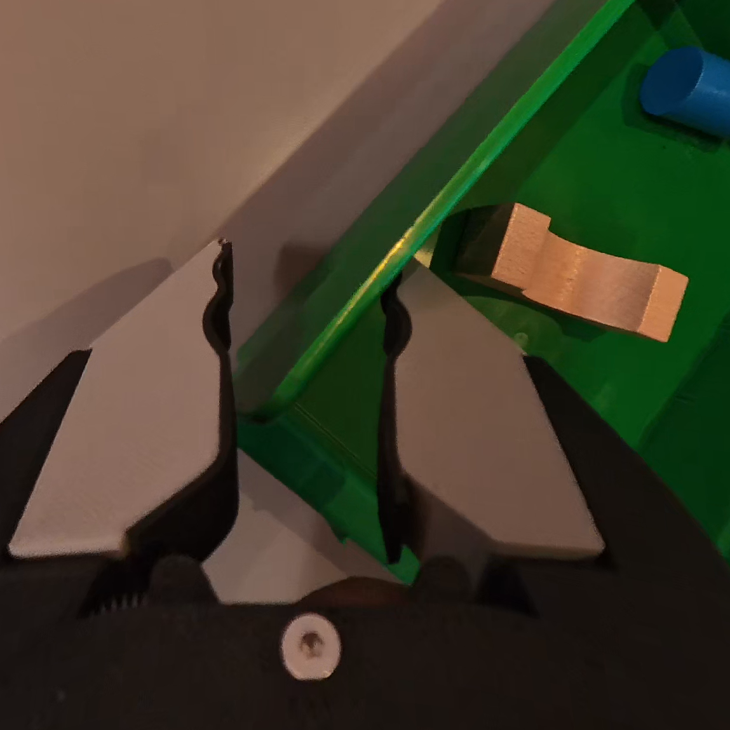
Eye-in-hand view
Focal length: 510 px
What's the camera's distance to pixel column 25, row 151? 14.9 cm, roughly.
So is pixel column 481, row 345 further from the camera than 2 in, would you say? yes
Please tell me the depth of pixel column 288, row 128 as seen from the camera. It's about 18.2 cm away.
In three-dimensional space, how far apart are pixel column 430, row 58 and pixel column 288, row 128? The distance is about 6.9 cm.
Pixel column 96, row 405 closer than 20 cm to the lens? yes
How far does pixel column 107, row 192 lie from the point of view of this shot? I'd say 16.1 cm.
